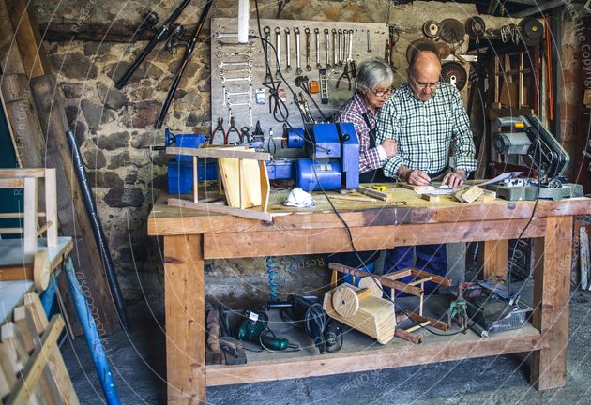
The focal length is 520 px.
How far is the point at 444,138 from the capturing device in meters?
3.69

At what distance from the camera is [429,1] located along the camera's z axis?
179 inches

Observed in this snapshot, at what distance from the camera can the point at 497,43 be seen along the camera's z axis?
198 inches

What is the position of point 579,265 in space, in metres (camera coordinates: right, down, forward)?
(2.45, 0.55, 4.40)

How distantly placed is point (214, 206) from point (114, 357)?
4.98 ft

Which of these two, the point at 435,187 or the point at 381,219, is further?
the point at 435,187

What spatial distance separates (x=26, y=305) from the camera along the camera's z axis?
1653mm

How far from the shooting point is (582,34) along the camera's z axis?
446 cm

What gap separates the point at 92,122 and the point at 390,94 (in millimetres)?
2212

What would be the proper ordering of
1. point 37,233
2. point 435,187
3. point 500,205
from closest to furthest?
1. point 37,233
2. point 500,205
3. point 435,187

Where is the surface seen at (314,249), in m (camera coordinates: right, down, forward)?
(0.09, 0.22, 2.41)

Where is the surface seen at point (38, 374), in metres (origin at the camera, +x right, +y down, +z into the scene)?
(-0.76, 0.51, 1.59)

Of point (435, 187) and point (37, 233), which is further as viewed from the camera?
point (435, 187)

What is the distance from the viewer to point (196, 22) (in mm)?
3964

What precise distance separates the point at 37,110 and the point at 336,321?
7.39 feet

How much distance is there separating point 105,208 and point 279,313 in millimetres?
1806

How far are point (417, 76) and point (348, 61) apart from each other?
0.99 meters

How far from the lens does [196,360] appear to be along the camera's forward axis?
7.98 ft

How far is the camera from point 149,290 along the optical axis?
4.15 metres

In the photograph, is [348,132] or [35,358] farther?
[348,132]

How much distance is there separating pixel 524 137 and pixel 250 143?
154cm

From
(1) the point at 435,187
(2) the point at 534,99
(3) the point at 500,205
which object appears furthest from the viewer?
(2) the point at 534,99

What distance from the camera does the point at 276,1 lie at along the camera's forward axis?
4.16 metres
